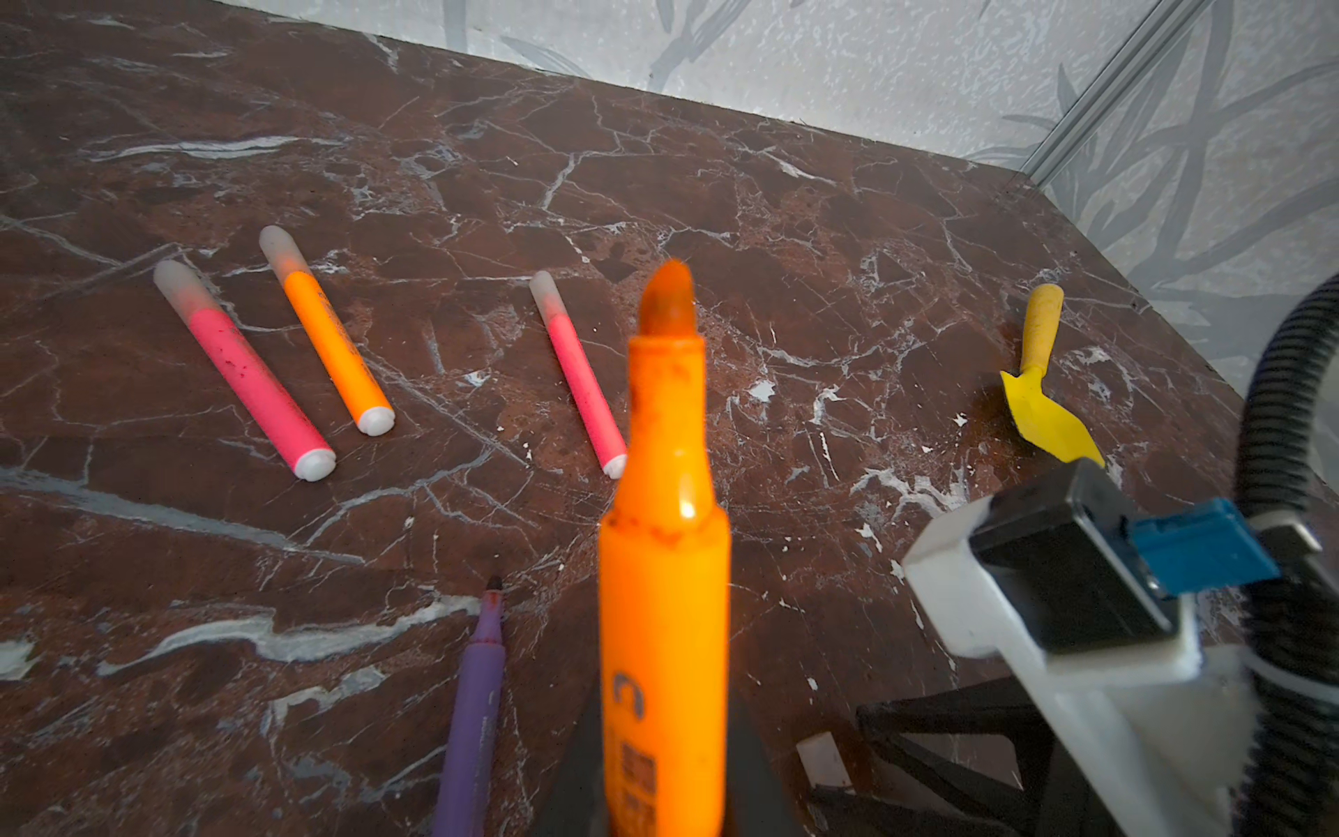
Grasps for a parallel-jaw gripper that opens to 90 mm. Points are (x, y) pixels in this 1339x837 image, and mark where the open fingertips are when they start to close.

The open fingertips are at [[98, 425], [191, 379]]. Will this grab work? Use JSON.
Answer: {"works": false, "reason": "misses"}

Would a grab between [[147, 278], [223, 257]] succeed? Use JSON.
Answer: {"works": false, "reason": "slips"}

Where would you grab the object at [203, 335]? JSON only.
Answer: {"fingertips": [[196, 393], [290, 354]]}

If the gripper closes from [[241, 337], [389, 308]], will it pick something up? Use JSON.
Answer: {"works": false, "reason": "blocked"}

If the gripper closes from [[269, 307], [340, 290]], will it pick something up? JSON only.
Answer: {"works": true}

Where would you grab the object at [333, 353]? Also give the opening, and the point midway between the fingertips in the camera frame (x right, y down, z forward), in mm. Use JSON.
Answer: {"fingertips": [[283, 345], [363, 320]], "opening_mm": 36, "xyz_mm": [-175, -40, 239]}

